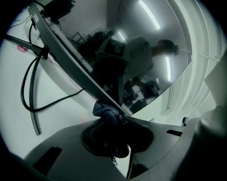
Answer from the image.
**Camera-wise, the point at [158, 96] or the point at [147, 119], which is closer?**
the point at [158, 96]

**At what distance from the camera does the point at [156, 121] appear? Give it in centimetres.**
~127.9 cm

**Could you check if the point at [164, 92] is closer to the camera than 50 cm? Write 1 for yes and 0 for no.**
0

